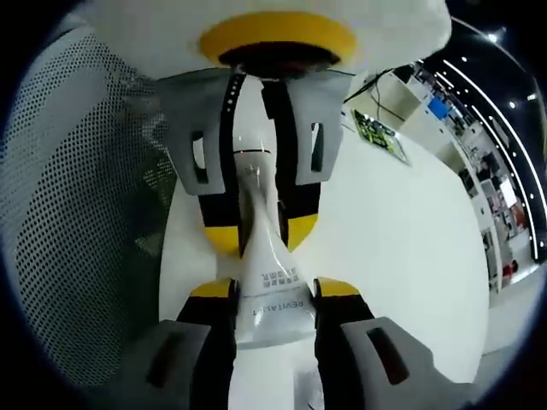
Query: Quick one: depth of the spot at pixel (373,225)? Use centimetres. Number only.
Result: 19.6
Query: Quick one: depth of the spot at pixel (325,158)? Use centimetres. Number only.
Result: 9.2
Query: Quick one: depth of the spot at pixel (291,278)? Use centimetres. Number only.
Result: 10.2
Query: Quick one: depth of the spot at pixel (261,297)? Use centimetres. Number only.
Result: 9.5
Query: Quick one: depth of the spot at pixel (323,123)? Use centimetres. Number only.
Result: 8.0
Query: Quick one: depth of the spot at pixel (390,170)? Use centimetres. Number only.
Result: 27.0
